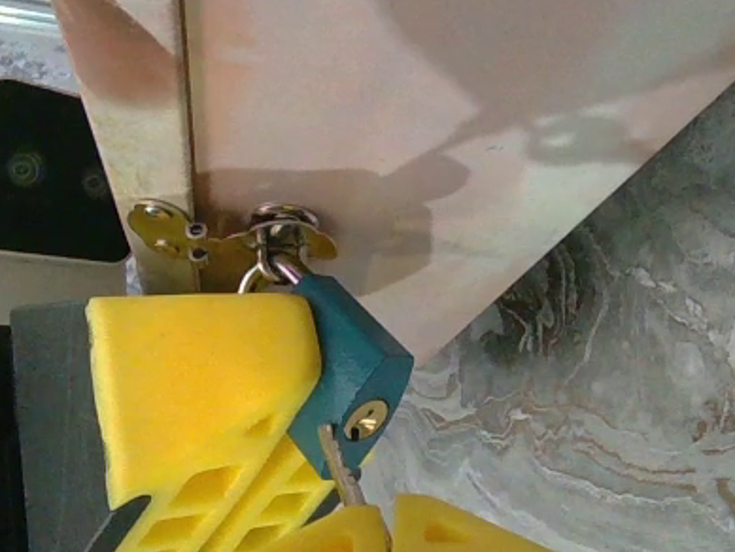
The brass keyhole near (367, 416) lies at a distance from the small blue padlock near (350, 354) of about 1.1 centimeters.
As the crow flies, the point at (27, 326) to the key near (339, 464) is 7.0 centimeters.
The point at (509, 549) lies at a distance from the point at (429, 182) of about 6.4 centimeters.
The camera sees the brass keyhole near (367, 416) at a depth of 11.7 centimeters.
